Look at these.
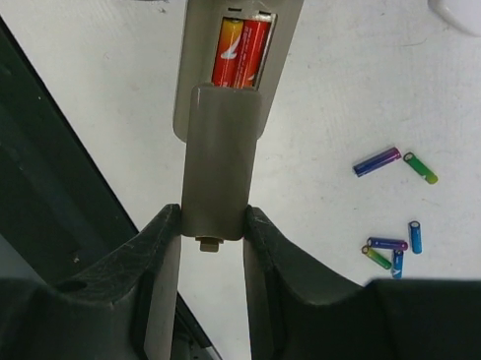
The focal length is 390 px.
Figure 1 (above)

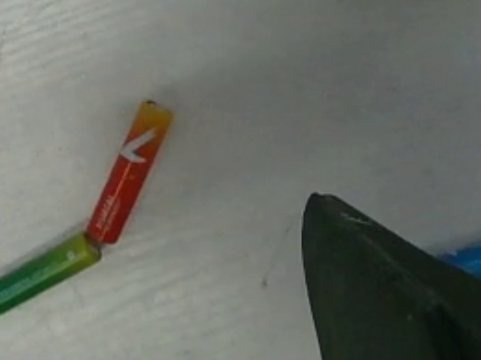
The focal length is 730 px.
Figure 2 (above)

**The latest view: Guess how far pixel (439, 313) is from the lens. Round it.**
The z-distance from the camera to pixel (439, 313) is 9 cm.

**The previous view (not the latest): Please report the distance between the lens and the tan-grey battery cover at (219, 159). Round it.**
The tan-grey battery cover at (219, 159) sits 13 cm from the camera.

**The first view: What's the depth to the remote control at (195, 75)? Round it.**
Along the camera's viewing axis, the remote control at (195, 75) is 17 cm out.

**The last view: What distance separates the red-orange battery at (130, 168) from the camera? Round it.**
The depth of the red-orange battery at (130, 168) is 21 cm.

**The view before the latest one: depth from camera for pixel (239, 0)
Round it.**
The picture puts pixel (239, 0) at a depth of 15 cm.

